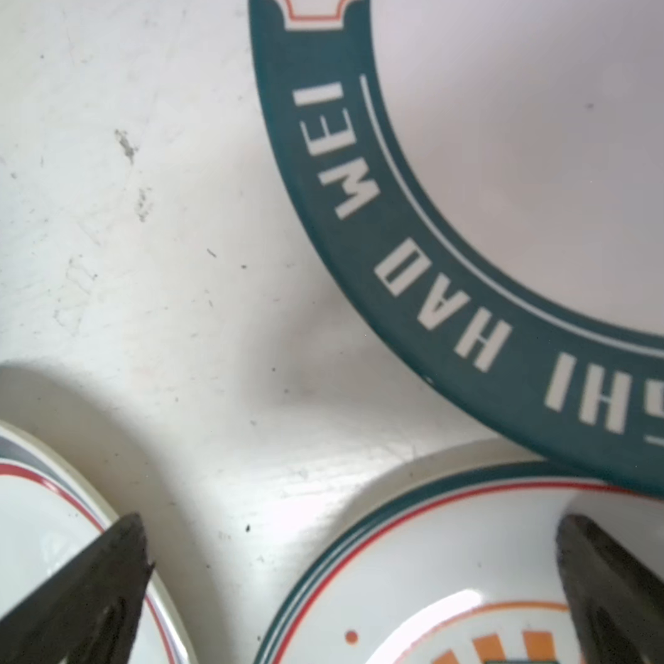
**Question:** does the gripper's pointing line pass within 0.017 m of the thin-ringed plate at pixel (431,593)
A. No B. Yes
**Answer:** A

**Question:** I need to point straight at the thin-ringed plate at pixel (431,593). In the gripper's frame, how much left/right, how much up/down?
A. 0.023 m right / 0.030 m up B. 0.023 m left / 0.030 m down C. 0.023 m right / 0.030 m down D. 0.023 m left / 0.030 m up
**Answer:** C

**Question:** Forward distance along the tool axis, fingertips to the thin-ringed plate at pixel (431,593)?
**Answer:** 0.006 m

